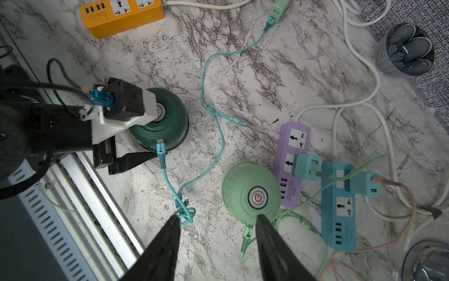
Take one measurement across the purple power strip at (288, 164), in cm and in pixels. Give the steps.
Real size ≈ 15.9 cm
Edge pixels: (282, 205), (296, 122)
Size in pixels = √((296 - 282)² + (205 - 122)²) = 84 px
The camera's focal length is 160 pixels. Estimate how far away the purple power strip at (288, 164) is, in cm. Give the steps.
Distance = focal length × real size / size in pixels = 160 × 15.9 / 84 = 30.3 cm
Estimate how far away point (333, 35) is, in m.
0.403
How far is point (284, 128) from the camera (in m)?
0.338
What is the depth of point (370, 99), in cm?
38.8
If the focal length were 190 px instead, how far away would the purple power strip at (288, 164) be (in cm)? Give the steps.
Distance = focal length × real size / size in pixels = 190 × 15.9 / 84 = 36.0 cm
